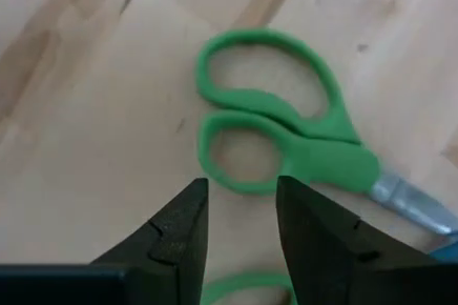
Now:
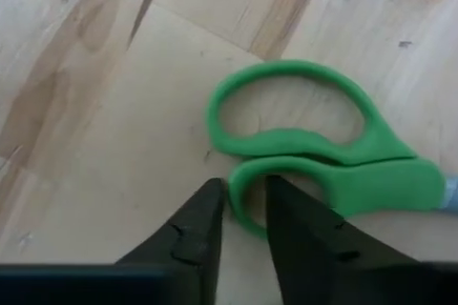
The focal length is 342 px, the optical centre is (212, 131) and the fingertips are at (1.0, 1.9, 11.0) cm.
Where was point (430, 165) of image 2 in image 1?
[370, 155]
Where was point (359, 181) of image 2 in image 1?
[314, 154]
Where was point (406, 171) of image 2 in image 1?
[351, 155]
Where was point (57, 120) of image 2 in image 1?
[45, 74]
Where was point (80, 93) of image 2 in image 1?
[69, 53]
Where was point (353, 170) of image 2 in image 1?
[309, 142]
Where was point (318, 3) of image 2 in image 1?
[294, 1]
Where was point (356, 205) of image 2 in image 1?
[308, 174]
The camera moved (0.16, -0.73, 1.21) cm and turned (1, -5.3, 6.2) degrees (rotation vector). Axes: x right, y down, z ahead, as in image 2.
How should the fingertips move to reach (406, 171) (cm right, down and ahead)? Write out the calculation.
Match in image 1: (351, 155)
Lens distortion: small
Corrected for the turn = (351, 155) rotated by (-1, 5.3, -6.2) degrees = (392, 145)
Disparity in y = 145 - 171 = -26 px
Pixels from centre = 145 - 131 = 14 px
Depth = (focal length · move down - pixels from centre · move ahead) / disparity = (342 · (-0.73) - 14 · 1.21) / (-26) = (-249.66 - 16.94) / (-26) = -266.6 / (-26) = 10.3 cm
Right of the camera = (x - centre x) · depth / focal length = (406 - 212) · 10.3 / 342 = 5.8 cm
Down from the camera = (y - centre y) · depth / focal length = (171 - 131) · 10.3 / 342 = 1.2 cm
Offset = (right, down, depth) - fingertips = (5.8, 1.2, 10.3) - (1.0, 1.9, 11.0) = (4.8, -0.7, -0.7) cm
Between the fingers? maybe
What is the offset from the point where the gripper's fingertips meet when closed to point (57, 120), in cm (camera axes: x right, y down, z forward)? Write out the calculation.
Match in image 1: (45, 74)
Lens distortion: small
Corrected for the turn = (45, 74) rotated by (-1, 5.3, -6.2) degrees = (78, 98)
Disparity in y = 98 - 120 = -22 px
Pixels from centre = 98 - 131 = -33 px
Depth = (focal length · move down - pixels from centre · move ahead) / disparity = (342 · (-0.73) - (-33) · 1.21) / (-22) = (-249.66 - (-39.93)) / (-22) = -209.73 / (-22) = 9.5 cm
Right of the camera = (x - centre x) · depth / focal length = (57 - 212) · 9.5 / 342 = -4.3 cm
Down from the camera = (y - centre y) · depth / focal length = (120 - 131) · 9.5 / 342 = -0.3 cm
Offset = (right, down, depth) - fingertips = (-4.3, -0.3, 9.5) - (1.0, 1.9, 11.0) = (-5.3, -2.2, -1.5) cm
Between the fingers? no
